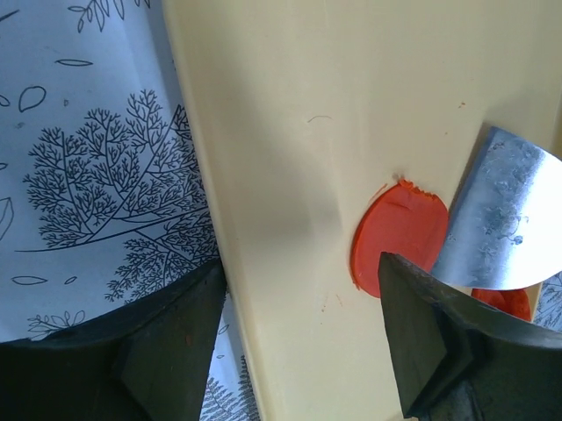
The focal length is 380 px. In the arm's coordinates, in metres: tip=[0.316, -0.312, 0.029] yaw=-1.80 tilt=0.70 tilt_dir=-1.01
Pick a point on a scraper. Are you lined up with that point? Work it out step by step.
Scraper: pixel (523, 234)
Where the gripper would land, going straight down: (285, 247)
Gap right in the picture ≈ 0.130 m
Gap up in the picture ≈ -0.015 m, ignoring height (the point only appears above the landing spot because of the viewpoint)
Picture right, in the arm's axes = (cos(yaw), sin(yaw)) = (cos(-1.80), sin(-1.80)) = (-0.227, -0.974)
Picture up, in the arm's axes = (-sin(yaw), cos(yaw)) = (0.974, -0.227)
Move = gap right × picture right + gap up × picture up = 0.130 × (-0.227, -0.974) + (-0.015) × (0.974, -0.227) = (-0.044, -0.123) m
New position = tip + move = (0.316, -0.312) + (-0.044, -0.123) = (0.272, -0.435) m
Distance to move = √((-0.044)² + (-0.123)²) = 0.131 m
Lined up (within 0.02 m)? 0.131 ≥ 0.02, so no
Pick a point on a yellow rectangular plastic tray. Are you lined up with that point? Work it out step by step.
Yellow rectangular plastic tray: pixel (345, 91)
Where the gripper would land, going straight down: (285, 247)
Gap right in the picture ≈ 0.027 m
Gap up in the picture ≈ 0.062 m
Picture right, in the arm's axes = (cos(yaw), sin(yaw)) = (cos(-1.80), sin(-1.80)) = (-0.227, -0.974)
Picture up, in the arm's axes = (-sin(yaw), cos(yaw)) = (0.974, -0.227)
Move = gap right × picture right + gap up × picture up = 0.027 × (-0.227, -0.974) + 0.062 × (0.974, -0.227) = (0.054, -0.040) m
New position = tip + move = (0.316, -0.312) + (0.054, -0.040) = (0.370, -0.352) m
Distance to move = √(0.054² + (-0.040)²) = 0.067 m
Lined up (within 0.02 m)? 0.067 ≥ 0.02, so no
